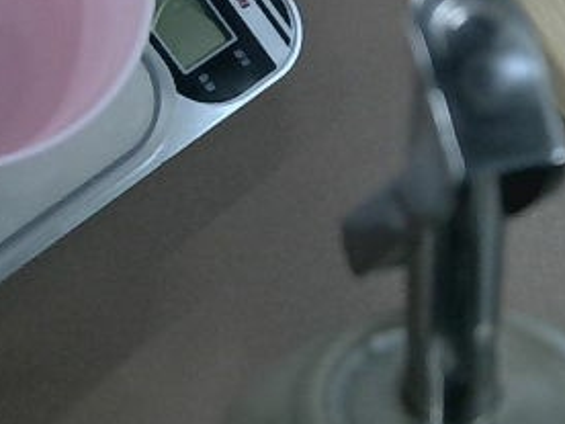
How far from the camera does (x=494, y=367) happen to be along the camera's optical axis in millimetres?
142

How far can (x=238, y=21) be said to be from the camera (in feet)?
0.966

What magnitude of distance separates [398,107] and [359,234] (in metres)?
0.183

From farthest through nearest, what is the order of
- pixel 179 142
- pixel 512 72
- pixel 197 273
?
pixel 197 273
pixel 179 142
pixel 512 72

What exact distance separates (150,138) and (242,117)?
0.055m

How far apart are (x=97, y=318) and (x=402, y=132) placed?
122 millimetres

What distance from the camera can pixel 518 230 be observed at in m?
0.341

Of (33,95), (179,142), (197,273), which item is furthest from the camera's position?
(197,273)

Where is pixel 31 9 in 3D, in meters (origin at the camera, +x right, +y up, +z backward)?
(-0.061, 0.050, -0.233)

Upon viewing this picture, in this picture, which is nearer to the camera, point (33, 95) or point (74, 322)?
point (33, 95)

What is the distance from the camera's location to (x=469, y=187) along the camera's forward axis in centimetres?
11.5

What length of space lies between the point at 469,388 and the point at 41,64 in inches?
5.63

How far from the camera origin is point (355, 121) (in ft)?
1.070

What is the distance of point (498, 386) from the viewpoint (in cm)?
14.5

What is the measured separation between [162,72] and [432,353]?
0.152 metres

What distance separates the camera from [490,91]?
114 millimetres

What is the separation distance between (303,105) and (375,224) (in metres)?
0.180

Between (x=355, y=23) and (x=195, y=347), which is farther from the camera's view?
(x=355, y=23)

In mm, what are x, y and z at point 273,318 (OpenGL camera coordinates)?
(-3, -34, -309)

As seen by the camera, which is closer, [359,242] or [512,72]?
[512,72]

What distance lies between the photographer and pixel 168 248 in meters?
0.301

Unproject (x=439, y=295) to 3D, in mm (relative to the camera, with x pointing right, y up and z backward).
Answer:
(22, -12, -132)

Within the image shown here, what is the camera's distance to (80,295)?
11.47 inches
